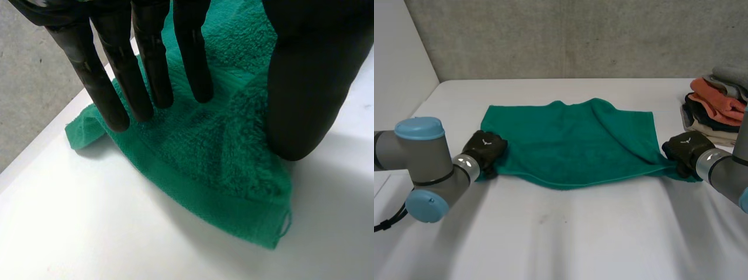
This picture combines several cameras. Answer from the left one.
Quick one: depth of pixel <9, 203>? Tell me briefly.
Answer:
Roughly 0.283 meters.
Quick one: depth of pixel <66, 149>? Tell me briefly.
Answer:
Roughly 0.285 meters.
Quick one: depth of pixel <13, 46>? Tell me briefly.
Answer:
Roughly 0.466 meters.
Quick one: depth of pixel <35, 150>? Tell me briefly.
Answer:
Roughly 0.462 meters.
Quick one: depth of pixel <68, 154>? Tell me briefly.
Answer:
Roughly 0.275 meters.
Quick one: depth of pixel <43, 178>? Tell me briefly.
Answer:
Roughly 0.272 meters.
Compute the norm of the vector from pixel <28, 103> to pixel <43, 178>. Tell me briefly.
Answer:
Best guess: 0.322 meters.
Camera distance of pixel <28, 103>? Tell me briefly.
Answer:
Depth: 0.505 meters.
